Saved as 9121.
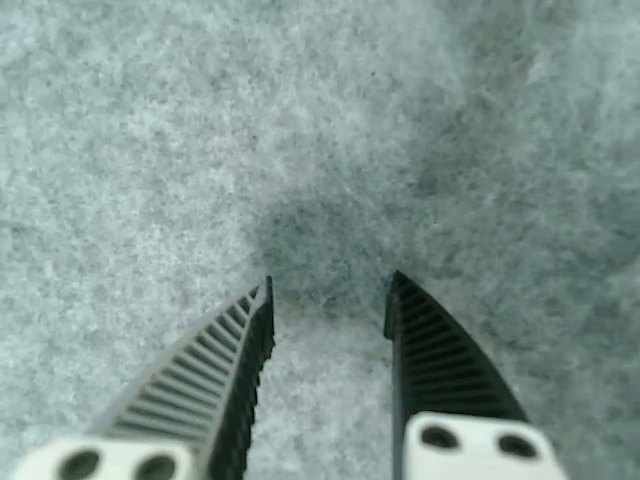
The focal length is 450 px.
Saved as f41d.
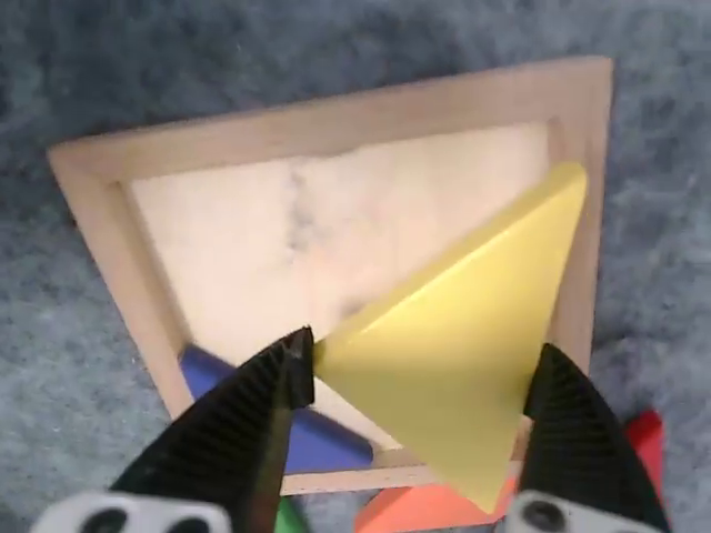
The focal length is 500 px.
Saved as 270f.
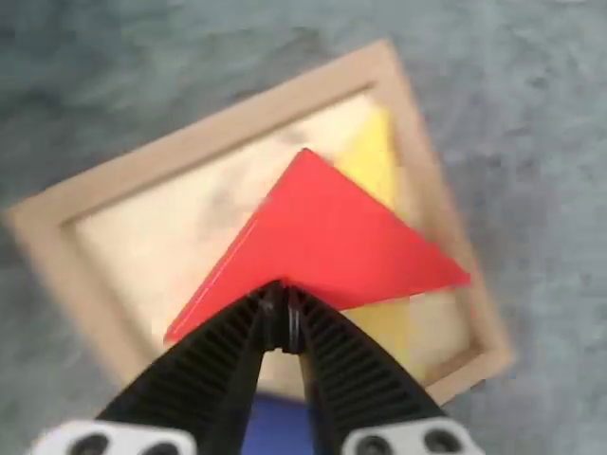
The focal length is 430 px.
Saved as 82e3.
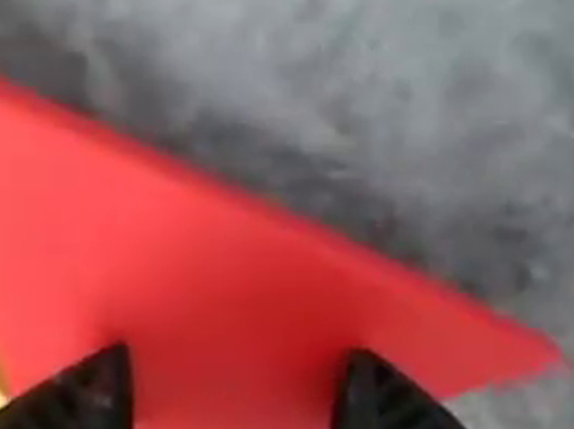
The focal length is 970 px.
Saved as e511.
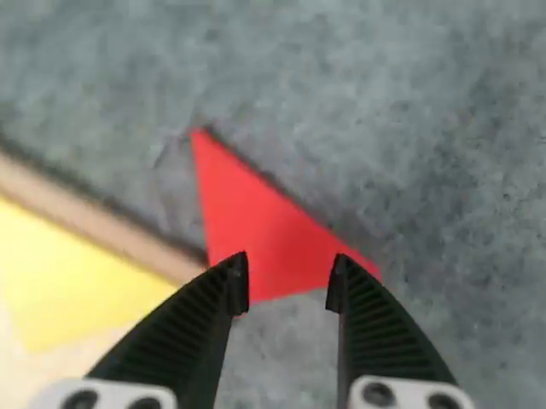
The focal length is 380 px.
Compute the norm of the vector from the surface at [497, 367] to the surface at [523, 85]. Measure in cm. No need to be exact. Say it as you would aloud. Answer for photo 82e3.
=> four centimetres
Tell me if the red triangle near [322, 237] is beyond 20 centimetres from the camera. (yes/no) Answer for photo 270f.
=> no
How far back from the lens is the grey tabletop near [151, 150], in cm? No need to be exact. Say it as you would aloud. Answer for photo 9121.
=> twelve centimetres
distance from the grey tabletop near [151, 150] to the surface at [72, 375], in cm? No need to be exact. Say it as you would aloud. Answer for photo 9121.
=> seven centimetres
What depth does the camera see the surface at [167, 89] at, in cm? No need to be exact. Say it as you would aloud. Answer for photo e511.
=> fifteen centimetres
